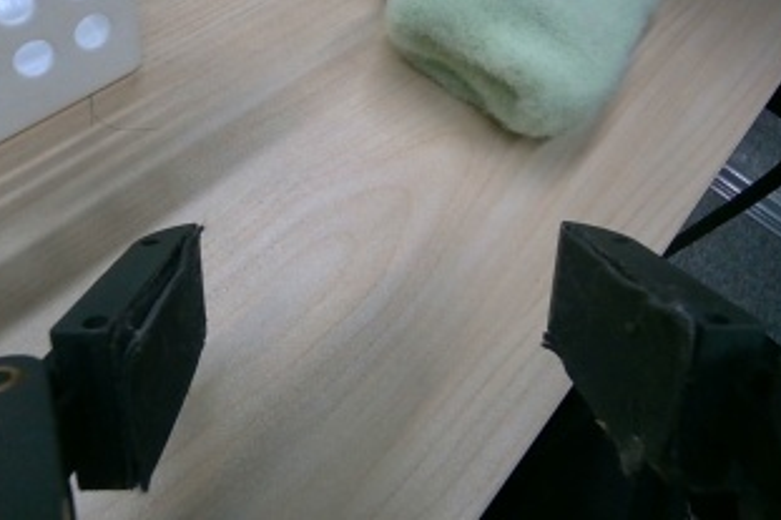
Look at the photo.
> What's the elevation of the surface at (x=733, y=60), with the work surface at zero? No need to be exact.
0 centimetres
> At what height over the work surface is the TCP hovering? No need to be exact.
2 centimetres
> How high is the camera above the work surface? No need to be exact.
12 centimetres
